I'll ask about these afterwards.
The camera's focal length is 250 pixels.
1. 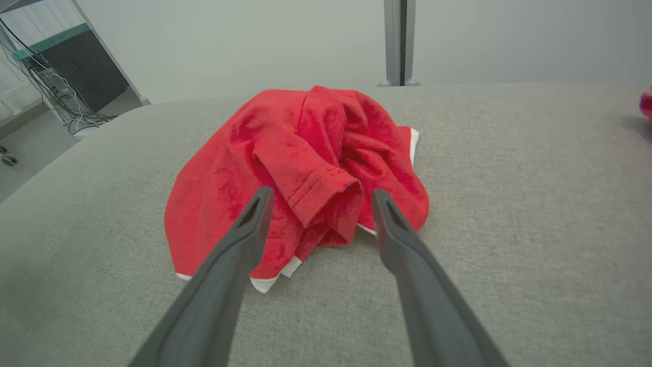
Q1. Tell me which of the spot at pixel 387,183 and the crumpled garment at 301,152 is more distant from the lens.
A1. The spot at pixel 387,183.

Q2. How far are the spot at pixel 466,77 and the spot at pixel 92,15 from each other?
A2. 1.191 metres.

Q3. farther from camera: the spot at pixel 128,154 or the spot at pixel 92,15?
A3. The spot at pixel 92,15.

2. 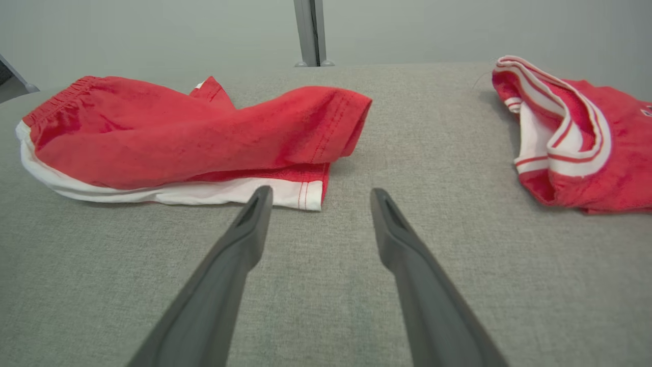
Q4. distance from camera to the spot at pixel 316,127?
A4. 0.182 metres.

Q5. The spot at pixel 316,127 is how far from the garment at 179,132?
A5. 0.100 metres.

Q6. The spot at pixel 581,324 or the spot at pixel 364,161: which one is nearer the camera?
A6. The spot at pixel 581,324.

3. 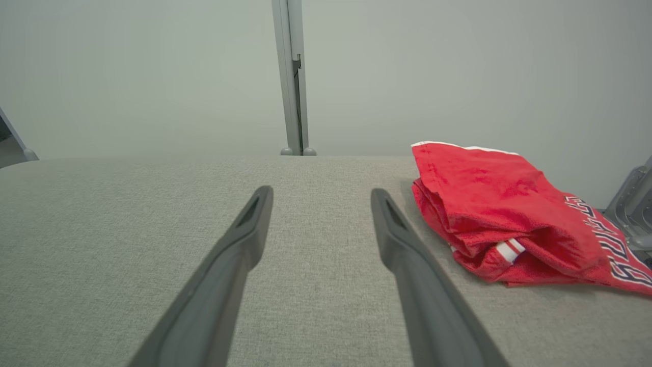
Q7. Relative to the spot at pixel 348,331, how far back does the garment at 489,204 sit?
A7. 0.040 metres.

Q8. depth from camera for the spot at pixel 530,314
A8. 0.204 metres.

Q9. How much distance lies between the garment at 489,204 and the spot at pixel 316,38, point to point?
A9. 0.546 metres.

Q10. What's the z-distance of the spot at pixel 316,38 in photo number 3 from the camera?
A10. 0.602 metres.

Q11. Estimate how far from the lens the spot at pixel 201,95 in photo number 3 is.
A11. 0.702 metres.

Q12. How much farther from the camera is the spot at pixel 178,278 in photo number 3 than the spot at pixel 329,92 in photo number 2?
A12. 0.064 metres.

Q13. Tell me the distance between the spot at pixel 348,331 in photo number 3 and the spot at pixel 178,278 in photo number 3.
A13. 0.165 metres.

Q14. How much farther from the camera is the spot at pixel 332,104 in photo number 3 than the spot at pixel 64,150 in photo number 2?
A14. 0.489 metres.

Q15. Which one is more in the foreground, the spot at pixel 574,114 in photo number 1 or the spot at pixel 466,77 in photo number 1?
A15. The spot at pixel 574,114 in photo number 1.

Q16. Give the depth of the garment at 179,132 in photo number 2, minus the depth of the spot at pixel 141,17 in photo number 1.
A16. -0.572 metres.

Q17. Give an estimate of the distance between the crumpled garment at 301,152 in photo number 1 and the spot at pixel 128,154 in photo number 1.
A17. 0.372 metres.

